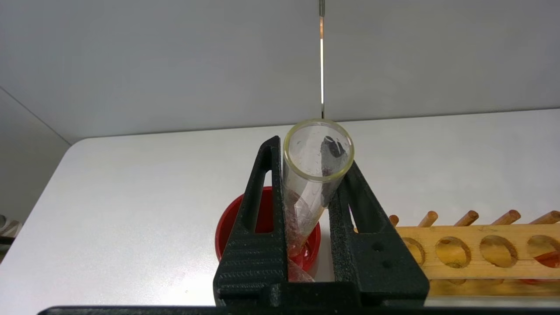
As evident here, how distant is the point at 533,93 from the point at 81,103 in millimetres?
581

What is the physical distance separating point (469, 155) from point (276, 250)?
0.345m

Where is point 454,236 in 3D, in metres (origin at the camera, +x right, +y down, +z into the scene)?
(0.127, 0.057, 0.199)

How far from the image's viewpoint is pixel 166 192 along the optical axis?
1.207ft

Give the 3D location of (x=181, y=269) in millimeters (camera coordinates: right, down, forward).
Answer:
(-104, 125, 307)

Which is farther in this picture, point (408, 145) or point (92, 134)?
point (92, 134)

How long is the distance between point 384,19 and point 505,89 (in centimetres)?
18.7

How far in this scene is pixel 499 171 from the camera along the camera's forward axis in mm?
317

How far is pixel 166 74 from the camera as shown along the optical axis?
1.113ft

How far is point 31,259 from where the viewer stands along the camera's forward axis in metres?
0.343

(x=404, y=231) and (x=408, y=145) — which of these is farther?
(x=408, y=145)

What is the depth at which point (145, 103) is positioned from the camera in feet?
1.248

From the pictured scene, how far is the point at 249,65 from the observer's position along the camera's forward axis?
1.059ft

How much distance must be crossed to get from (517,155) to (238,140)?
1.125ft

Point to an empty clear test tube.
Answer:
(315, 151)

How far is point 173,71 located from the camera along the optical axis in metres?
0.335

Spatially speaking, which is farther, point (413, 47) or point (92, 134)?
point (92, 134)

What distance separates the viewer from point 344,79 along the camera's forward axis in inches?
13.12
